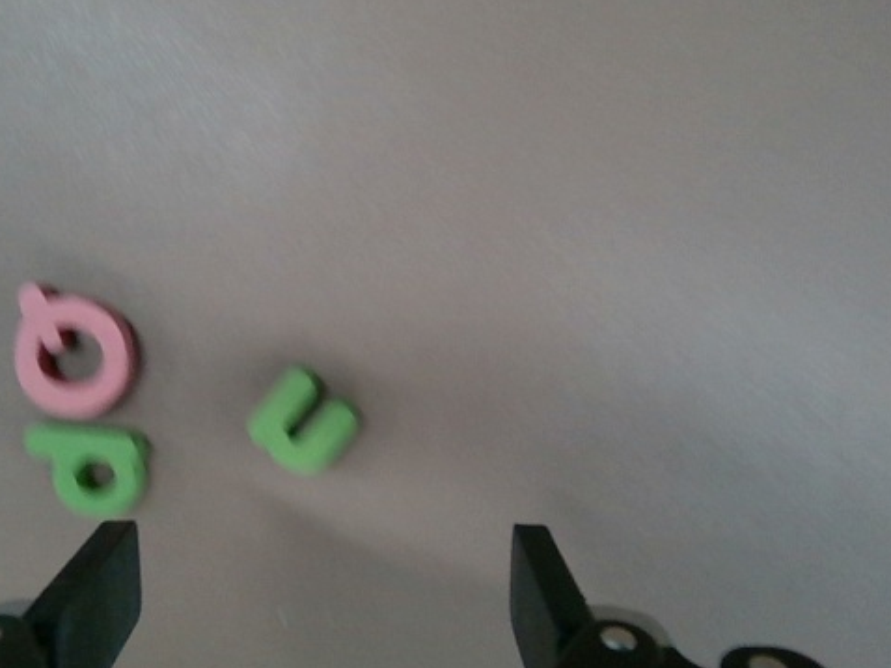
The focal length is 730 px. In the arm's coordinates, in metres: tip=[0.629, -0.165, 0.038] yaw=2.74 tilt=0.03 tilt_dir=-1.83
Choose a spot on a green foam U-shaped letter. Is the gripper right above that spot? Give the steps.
Green foam U-shaped letter: pixel (304, 420)
Going straight down, the gripper lands at: (335, 504)
Gap right in the image: about -0.008 m
Gap up in the image: about 0.025 m
Image right, in the arm's axes = (cos(yaw), sin(yaw)) = (cos(2.74), sin(2.74)) = (-0.920, 0.391)
Image up, in the arm's axes = (-sin(yaw), cos(yaw)) = (-0.391, -0.920)
Move = gap right * image right + gap up * image up = -0.008 * (-0.920, 0.391) + 0.025 * (-0.391, -0.920) = (-0.002, -0.026) m
Target = tip + move = (0.629, -0.165) + (-0.002, -0.026) = (0.627, -0.191) m
Distance to move = sqrt((-0.002)^2 + (-0.026)^2) = 0.026 m
Lined up (within 0.02 m)? 0.026 >= 0.02, so no
